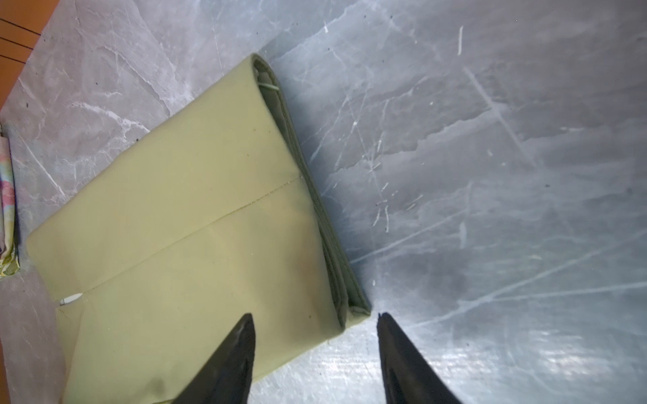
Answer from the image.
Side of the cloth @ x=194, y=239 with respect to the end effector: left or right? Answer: Pretty sure it's left.
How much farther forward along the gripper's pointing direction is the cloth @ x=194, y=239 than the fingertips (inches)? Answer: Still 2.5 in.
